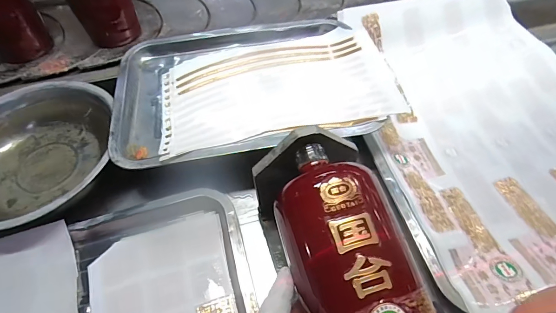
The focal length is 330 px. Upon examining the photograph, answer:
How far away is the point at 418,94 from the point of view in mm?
465

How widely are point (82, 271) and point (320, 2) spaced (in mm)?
512

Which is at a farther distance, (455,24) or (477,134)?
(455,24)

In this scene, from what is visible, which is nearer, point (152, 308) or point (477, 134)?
point (152, 308)

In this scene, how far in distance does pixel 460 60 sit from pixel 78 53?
581mm

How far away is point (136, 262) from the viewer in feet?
1.09

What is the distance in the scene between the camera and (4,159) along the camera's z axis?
414 mm

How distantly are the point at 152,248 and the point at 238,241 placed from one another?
0.297 ft

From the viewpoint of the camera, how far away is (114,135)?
1.206ft

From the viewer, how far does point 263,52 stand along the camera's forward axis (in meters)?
0.45

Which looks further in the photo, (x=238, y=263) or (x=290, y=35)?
(x=290, y=35)

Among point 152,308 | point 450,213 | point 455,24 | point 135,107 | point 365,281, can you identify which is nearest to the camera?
point 365,281

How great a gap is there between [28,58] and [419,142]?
1.921ft

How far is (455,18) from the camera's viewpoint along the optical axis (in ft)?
1.67

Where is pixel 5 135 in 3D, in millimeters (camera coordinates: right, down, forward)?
(-353, -27, 430)

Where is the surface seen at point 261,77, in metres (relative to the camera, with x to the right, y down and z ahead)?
(-0.021, -0.101, 0.427)

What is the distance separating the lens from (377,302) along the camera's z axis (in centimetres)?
19.5

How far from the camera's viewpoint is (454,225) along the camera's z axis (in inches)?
13.58

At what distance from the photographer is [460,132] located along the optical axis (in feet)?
1.40

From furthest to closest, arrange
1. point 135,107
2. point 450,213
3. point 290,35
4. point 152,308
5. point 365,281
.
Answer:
point 290,35
point 135,107
point 450,213
point 152,308
point 365,281

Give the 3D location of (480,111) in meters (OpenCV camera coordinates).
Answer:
(0.272, -0.061, 0.446)

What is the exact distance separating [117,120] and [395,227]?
318 millimetres

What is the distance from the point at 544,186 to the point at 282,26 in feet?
1.23
